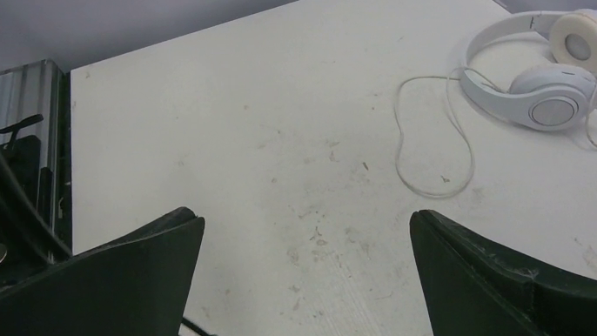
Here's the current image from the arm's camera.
Estimate the distance between the fingertips and the all-white headset seen at (538, 94).
a. 66 cm b. 39 cm c. 13 cm d. 23 cm
=> b
